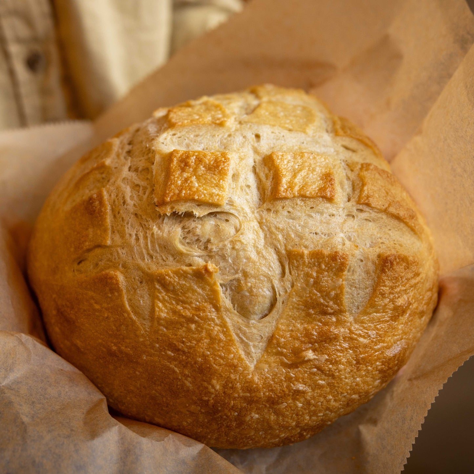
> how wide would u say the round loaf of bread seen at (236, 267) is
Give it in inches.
9 inches.
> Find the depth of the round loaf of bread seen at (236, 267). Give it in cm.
34 centimetres.
